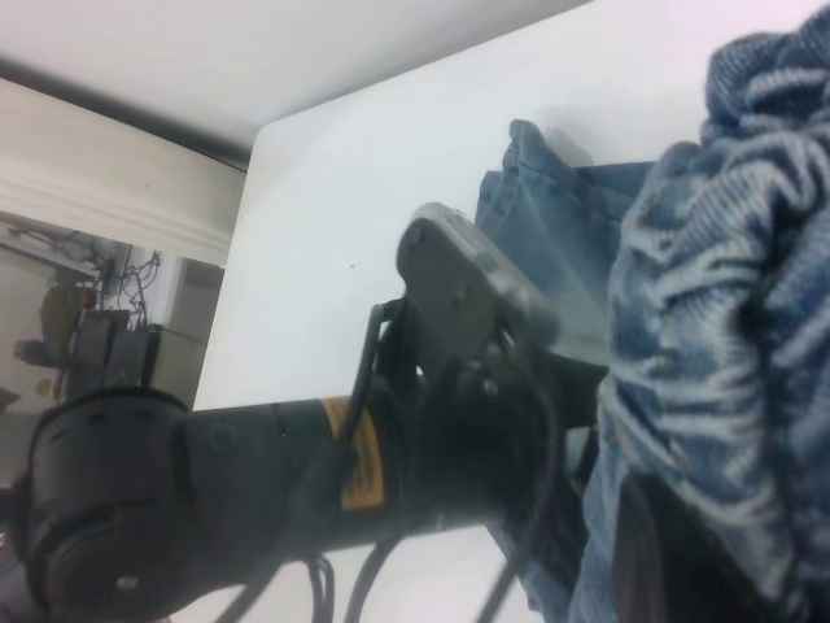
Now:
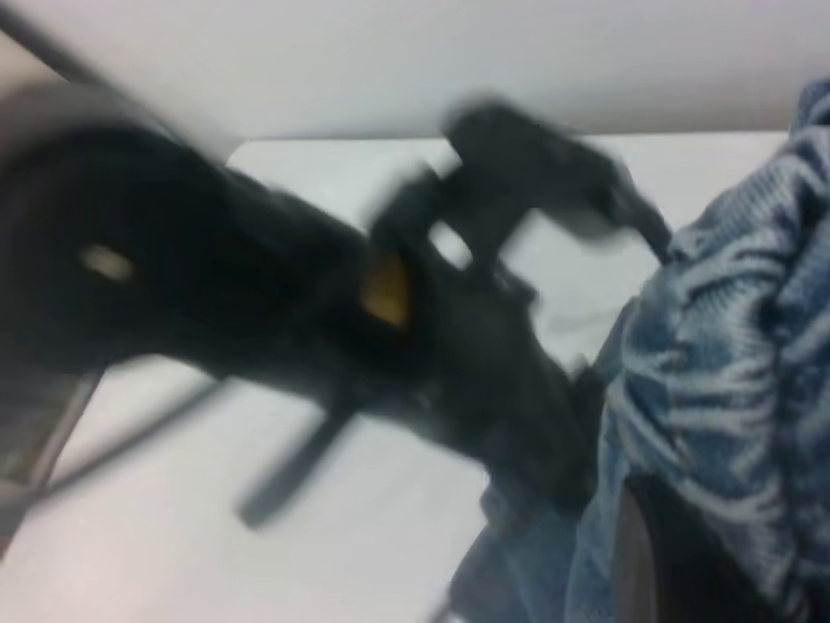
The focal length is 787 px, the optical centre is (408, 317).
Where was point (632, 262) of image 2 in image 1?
[502, 136]
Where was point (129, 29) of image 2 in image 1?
[140, 62]
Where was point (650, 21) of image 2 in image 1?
out of view
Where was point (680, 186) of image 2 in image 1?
[526, 64]
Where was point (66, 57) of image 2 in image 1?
[112, 97]
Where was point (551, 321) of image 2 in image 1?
[461, 199]
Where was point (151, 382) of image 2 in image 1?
[239, 332]
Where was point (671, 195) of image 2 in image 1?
[521, 73]
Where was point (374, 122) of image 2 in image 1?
[338, 77]
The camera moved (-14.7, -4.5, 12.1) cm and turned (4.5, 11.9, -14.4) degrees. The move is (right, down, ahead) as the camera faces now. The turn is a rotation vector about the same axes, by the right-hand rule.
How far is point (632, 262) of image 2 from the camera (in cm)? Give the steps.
In image 1: (502, 136)
Lens distortion: small
Corrected for the turn = (502, 136) rotated by (-4.5, -11.9, 14.4) degrees = (373, 209)
Disparity in x = 373 - 632 = -259 px
Pixels from centre = 373 - 408 = -35 px
Depth = (focal length · move right - pixels from centre · move ahead) / disparity = (787 · (-14.7) - (-35) · 12.1) / (-259) = (-11568.9 - (-423.5)) / (-259) = -11145.4 / (-259) = 43.0 cm
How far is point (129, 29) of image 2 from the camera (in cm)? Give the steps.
In image 1: (140, 62)
Lens distortion: small
Corrected for the turn = (140, 62) rotated by (-4.5, -11.9, 14.4) degrees = (25, 26)
Disparity in x = 25 - 129 = -104 px
Pixels from centre = 25 - 408 = -383 px
Depth = (focal length · move right - pixels from centre · move ahead) / disparity = (787 · (-14.7) - (-383) · 12.1) / (-104) = (-11568.9 - (-4634.3)) / (-104) = -6934.6 / (-104) = 66.7 cm
